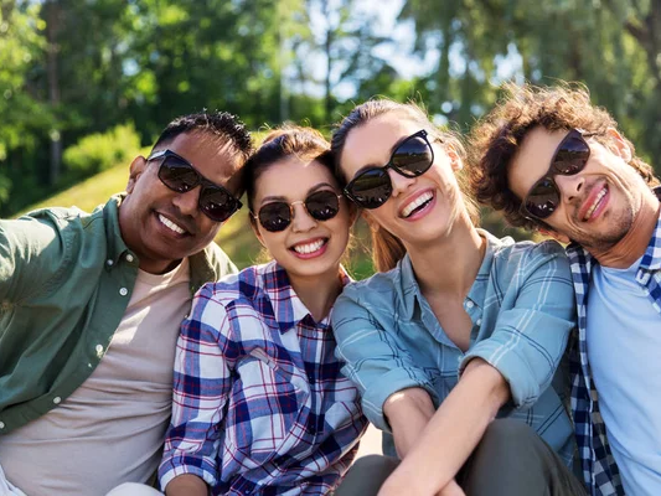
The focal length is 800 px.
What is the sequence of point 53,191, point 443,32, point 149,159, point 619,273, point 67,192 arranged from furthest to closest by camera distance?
point 53,191 > point 67,192 > point 443,32 > point 149,159 > point 619,273

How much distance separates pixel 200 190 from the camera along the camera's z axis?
3.03m

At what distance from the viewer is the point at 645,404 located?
2.46 meters

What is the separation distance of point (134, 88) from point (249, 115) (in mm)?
6212

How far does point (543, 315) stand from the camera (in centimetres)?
253

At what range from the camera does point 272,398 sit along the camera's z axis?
283 cm

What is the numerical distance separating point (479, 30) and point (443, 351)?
13.1 metres

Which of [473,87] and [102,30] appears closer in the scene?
[473,87]

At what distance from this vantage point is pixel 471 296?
9.23 feet

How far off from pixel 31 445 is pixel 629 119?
45.6 feet

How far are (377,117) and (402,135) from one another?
13cm

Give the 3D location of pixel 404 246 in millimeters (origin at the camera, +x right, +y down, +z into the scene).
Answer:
(293, -7, 3131)

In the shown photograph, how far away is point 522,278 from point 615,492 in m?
0.77

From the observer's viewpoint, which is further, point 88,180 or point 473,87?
point 88,180

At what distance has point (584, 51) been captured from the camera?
14.0m

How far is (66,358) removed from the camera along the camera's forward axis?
2.84 m

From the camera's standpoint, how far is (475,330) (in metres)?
2.80

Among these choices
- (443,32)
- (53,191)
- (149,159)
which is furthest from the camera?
(53,191)

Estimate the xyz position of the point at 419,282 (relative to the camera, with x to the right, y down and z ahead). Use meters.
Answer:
(0.33, 0.13, 2.98)

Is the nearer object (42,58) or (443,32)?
(443,32)

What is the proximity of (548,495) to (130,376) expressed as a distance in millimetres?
1546

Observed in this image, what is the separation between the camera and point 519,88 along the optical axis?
3.09 m

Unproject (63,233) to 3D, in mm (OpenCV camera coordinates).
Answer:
(-966, -52, 2894)
